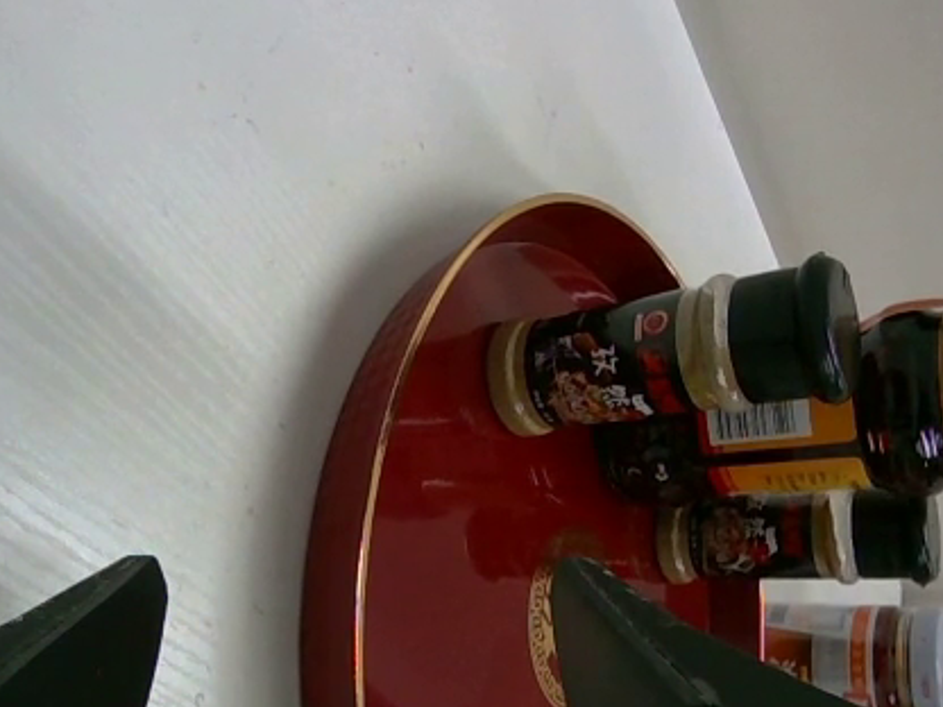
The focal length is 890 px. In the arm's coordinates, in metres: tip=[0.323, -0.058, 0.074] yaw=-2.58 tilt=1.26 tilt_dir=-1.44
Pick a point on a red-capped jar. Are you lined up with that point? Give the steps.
Red-capped jar: pixel (930, 420)
Where the gripper would land if lowered vertically: (134, 586)
Error right in the image: about 0.202 m
Error up in the image: about 0.054 m
Image right, in the arm's axes = (cos(yaw), sin(yaw)) = (cos(-2.58), sin(-2.58)) = (-0.846, -0.533)
Image up, in the arm's axes = (-sin(yaw), cos(yaw)) = (0.533, -0.846)
Move = error right * image right + error up * image up = 0.202 * (-0.846, -0.533) + 0.054 * (0.533, -0.846) = (-0.142, -0.153) m
Goal = tip + move = (0.323, -0.058) + (-0.142, -0.153) = (0.181, -0.211) m
Distance to move = sqrt((-0.142)^2 + (-0.153)^2) = 0.209 m
Lined up (within 0.02 m)? 0.209 >= 0.02, so no
